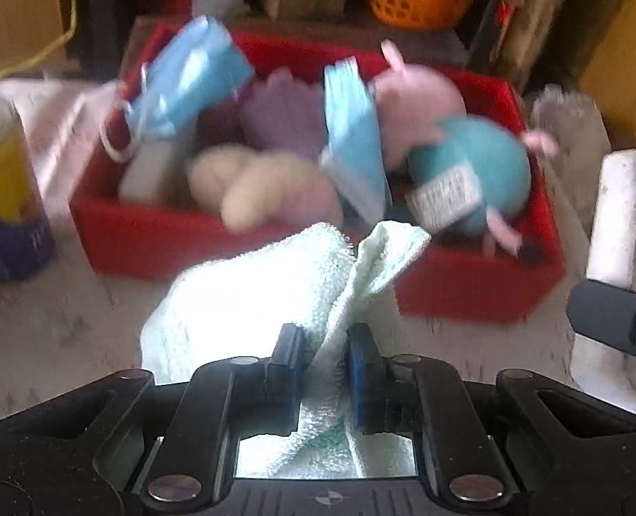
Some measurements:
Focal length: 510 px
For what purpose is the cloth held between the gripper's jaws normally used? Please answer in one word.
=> Drying
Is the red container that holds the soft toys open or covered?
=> Open at the top
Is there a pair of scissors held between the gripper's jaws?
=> No, the gripper is not holding a pair of scissors.
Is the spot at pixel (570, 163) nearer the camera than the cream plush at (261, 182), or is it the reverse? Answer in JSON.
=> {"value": "cream plush at (261, 182)"}
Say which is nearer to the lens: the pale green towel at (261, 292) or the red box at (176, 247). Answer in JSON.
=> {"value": "pale green towel"}
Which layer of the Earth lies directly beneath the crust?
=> The mantle
